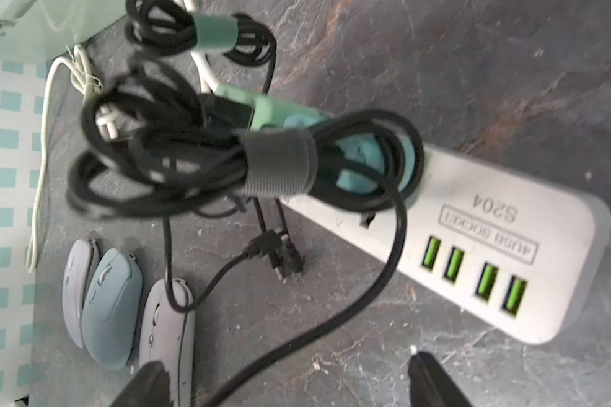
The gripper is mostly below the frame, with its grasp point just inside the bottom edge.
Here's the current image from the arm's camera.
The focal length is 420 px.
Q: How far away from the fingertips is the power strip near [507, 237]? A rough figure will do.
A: 10 cm
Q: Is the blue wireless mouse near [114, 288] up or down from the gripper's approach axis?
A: down
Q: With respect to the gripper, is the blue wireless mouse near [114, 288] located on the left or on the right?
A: left
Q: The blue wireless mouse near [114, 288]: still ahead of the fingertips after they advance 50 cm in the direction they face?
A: no
